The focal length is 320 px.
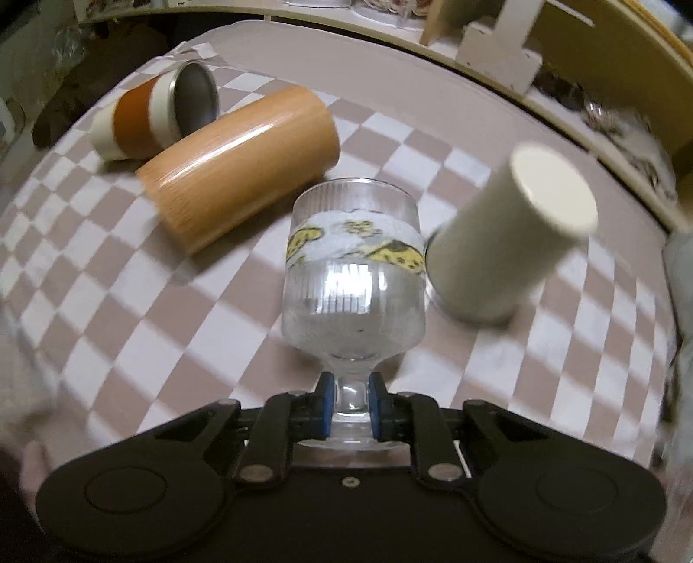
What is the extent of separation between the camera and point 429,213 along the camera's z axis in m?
0.229

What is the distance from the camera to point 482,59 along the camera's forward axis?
1.229 ft

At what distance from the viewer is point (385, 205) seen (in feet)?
0.429

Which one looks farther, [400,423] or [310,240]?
[310,240]

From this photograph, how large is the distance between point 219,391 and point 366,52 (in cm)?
50.6

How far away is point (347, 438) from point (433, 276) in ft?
0.418

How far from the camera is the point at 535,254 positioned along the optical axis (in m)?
0.134

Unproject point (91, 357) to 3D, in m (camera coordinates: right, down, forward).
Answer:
(-0.177, 0.038, 0.163)

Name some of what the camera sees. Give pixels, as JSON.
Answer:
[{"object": "clear ribbed glass cup", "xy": [353, 268]}]

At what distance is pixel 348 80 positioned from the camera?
1.139 ft

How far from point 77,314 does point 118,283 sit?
44mm

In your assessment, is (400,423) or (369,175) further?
(369,175)

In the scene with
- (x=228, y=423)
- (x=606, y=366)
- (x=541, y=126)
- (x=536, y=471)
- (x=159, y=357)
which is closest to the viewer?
(x=536, y=471)

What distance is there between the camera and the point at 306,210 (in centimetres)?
13.5

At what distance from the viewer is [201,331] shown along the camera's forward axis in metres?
0.182

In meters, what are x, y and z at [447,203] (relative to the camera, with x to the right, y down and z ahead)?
(0.073, -0.075, 0.234)

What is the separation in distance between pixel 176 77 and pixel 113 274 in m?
0.148

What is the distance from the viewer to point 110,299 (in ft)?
0.584
